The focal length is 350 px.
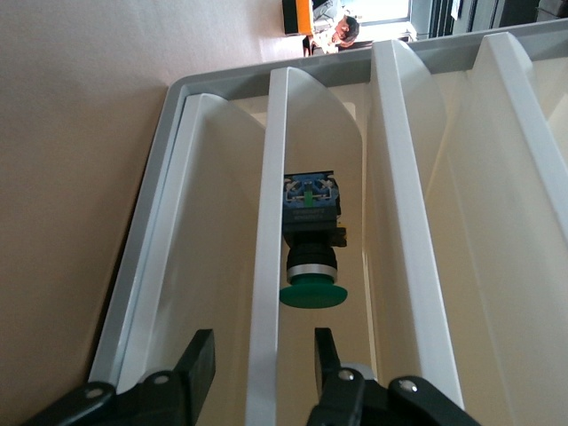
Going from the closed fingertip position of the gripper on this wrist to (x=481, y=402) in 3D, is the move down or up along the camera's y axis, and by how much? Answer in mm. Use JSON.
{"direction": "down", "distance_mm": 58}

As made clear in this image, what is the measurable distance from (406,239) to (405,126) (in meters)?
0.064

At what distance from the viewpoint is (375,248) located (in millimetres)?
224

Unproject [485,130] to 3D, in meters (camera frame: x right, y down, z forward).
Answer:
(0.123, -0.054, 0.211)

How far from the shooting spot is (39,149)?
14.1 cm

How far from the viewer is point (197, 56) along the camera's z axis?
307 millimetres

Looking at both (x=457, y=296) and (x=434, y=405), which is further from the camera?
(x=457, y=296)

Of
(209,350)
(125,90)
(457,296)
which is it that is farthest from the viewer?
(457,296)

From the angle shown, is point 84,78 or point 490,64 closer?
point 84,78

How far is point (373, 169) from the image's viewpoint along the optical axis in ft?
0.767

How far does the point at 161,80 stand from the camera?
0.242 meters

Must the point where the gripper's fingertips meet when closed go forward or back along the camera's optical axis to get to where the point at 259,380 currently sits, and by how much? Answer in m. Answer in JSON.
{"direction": "back", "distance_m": 0.028}

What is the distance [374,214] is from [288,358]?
11.1 centimetres

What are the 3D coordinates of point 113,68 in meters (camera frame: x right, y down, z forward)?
(-0.097, -0.083, 0.190)

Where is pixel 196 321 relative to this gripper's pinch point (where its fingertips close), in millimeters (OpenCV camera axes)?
(-47, 4, 53)

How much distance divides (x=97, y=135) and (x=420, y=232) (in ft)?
0.538

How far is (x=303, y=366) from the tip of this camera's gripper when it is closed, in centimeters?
7.6

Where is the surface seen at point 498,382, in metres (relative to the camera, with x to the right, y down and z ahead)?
(0.124, 0.098, 0.200)

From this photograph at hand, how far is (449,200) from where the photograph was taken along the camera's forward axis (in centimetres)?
27.8

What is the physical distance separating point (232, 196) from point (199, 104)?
0.075m

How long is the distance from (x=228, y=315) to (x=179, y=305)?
0.247ft

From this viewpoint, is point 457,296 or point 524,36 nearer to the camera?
point 524,36

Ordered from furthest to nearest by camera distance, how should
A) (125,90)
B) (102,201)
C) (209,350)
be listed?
(125,90) > (102,201) > (209,350)

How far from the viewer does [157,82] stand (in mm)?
237

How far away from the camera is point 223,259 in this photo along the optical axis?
26.0 cm

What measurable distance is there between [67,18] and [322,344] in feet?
0.614

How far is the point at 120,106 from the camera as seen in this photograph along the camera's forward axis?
0.195m
